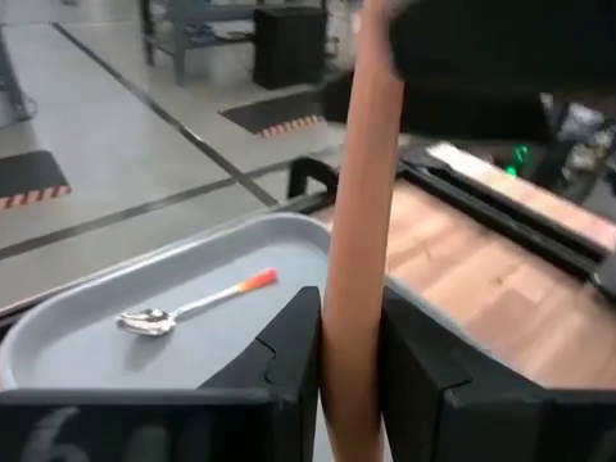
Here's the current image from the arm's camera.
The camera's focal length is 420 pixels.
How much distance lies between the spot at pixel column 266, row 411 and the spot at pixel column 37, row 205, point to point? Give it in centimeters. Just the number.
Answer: 229.7
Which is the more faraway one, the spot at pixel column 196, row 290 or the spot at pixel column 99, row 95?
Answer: spot at pixel column 99, row 95
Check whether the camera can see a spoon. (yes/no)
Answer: yes
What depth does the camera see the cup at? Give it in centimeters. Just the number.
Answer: not in this picture
